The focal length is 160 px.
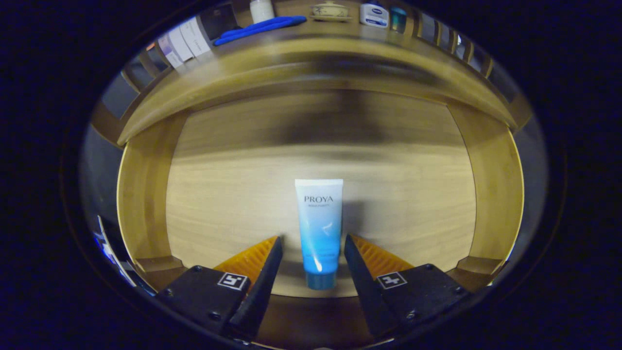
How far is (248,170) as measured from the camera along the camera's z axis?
16.0 cm

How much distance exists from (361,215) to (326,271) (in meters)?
0.067

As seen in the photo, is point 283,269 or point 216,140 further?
point 216,140

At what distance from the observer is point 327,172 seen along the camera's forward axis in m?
0.152

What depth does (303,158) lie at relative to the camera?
15.8cm

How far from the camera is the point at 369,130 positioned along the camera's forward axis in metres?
0.161

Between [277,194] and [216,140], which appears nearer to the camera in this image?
[277,194]

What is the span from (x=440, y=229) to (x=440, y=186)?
0.190 feet

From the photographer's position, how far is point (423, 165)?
0.146 m

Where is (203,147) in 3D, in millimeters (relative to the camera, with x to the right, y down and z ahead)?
(-158, -49, 176)

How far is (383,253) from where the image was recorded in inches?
3.95

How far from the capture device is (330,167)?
0.154 m

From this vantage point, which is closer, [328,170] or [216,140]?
[328,170]

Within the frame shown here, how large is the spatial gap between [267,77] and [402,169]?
15.3 centimetres

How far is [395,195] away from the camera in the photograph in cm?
14.0

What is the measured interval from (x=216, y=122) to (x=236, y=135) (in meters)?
0.057

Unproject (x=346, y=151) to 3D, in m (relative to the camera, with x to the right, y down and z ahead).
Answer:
(0.032, -0.030, 0.157)
